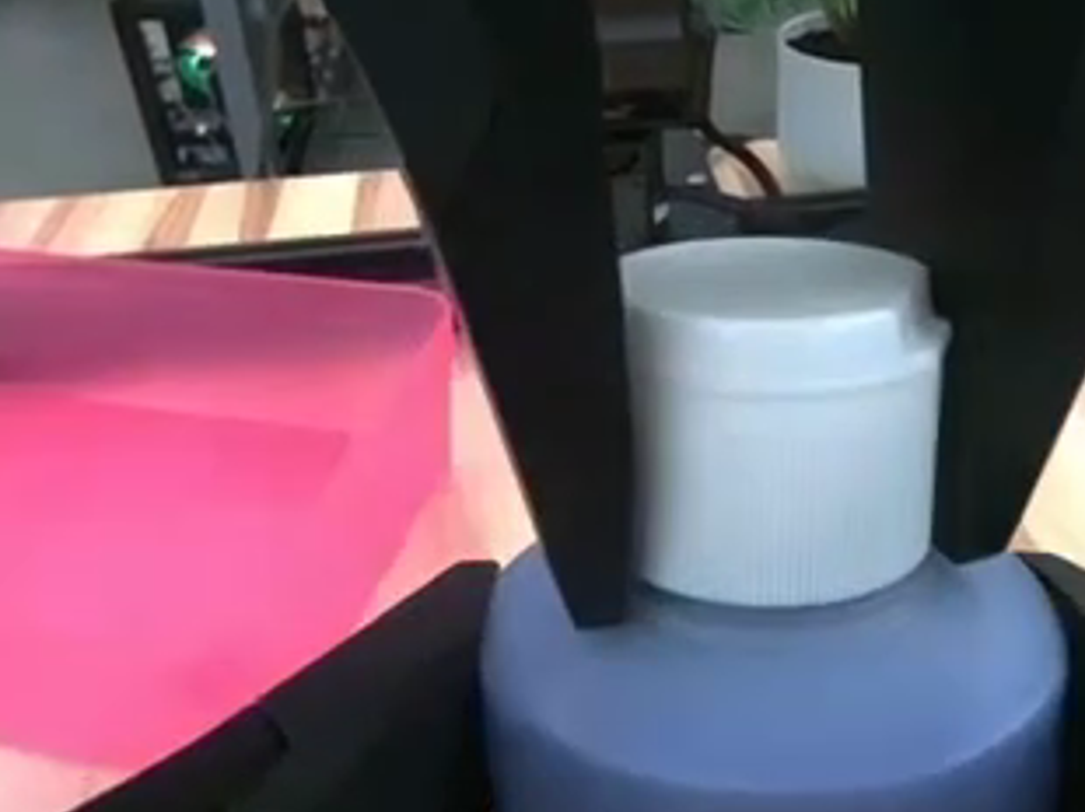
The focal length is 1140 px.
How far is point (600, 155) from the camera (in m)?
0.068
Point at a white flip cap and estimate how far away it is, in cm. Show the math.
Position in the image: (785, 334)
Edges: (635, 421), (936, 421)
Size in pixels = 936 - 635 = 301 px
Real size ~ 2.2 cm
Depth = focal length * real size / size in pixels = 1140 * 2.2 / 301 = 8.3 cm
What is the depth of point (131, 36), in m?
2.128
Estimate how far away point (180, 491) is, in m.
0.442
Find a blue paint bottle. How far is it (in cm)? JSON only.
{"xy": [771, 750], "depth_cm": 7.7}
